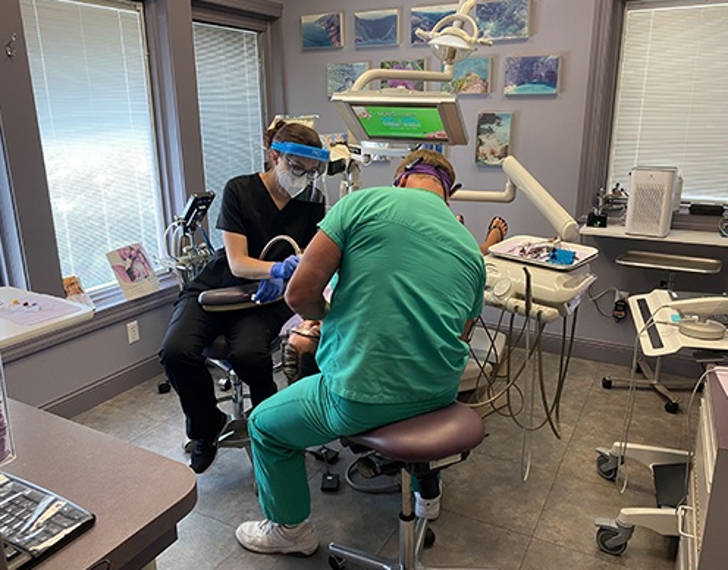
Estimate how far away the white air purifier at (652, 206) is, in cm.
280.1
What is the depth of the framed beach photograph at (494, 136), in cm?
327.5
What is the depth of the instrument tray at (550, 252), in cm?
196.7
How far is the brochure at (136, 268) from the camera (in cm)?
296.3
